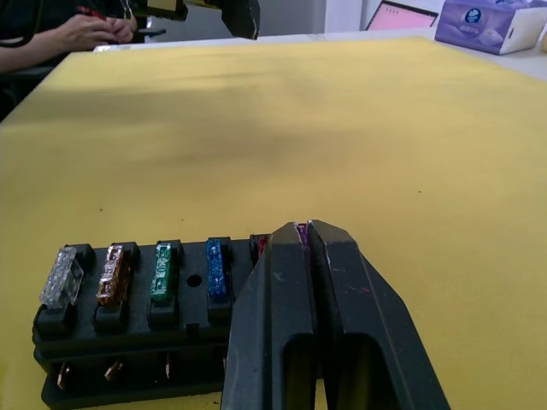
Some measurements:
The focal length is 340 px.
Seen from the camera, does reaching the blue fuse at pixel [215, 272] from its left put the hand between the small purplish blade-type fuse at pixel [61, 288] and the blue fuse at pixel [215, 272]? Yes.
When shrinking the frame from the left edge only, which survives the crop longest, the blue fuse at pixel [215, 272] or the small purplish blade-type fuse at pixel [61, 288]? The blue fuse.
